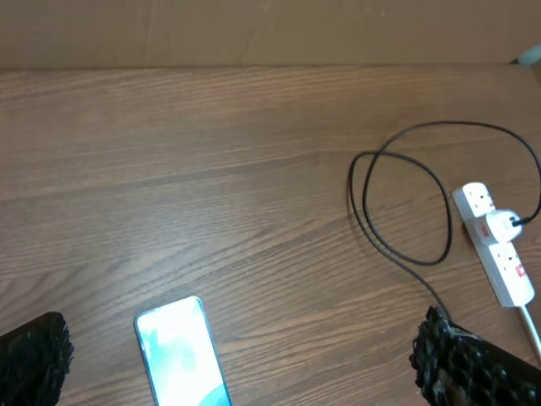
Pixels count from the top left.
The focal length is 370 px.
<question>How much farther into the scene does the spot at x=245, y=185 lie than the spot at x=97, y=194?</question>
<answer>0.081 m.</answer>
<question>Find the distance between the spot at x=310, y=311 and the camera.</question>
<answer>0.482 m.</answer>
<question>Find the distance between the spot at x=266, y=276 and the camera.</question>
<answer>0.474 m.</answer>
<question>Can you estimate how far the spot at x=245, y=185 is from the spot at x=266, y=276?</question>
<answer>0.127 m.</answer>
<question>How far does the spot at x=253, y=80 lie from the point of view of this shot?</question>
<answer>0.569 m.</answer>
<question>Camera-to-spot at x=127, y=287 range?</question>
<answer>0.406 m.</answer>
